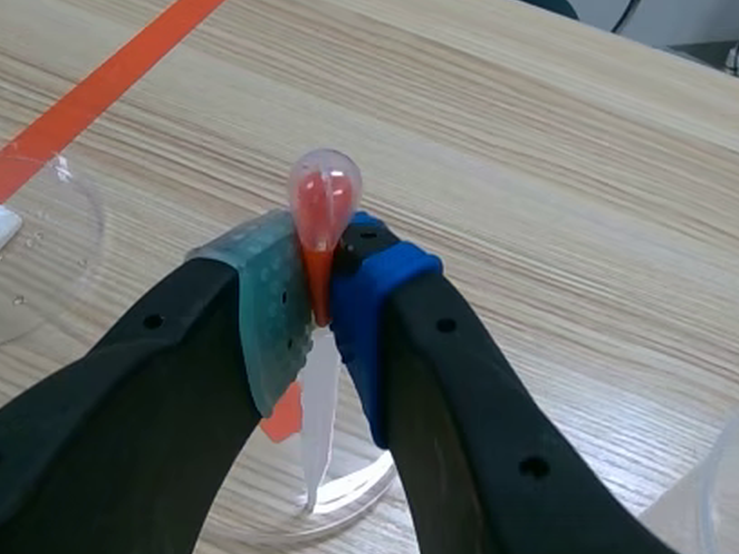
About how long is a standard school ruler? About 30 centimetres
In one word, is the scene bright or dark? Bright
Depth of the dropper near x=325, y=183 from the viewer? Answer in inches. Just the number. 3.6
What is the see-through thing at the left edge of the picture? It is a clear, round, shallow dish, only partly in view.
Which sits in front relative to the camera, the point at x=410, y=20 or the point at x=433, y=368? point at x=433, y=368
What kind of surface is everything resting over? It is a light tabletop with a wood-grain pattern.
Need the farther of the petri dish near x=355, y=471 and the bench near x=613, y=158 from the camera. bench
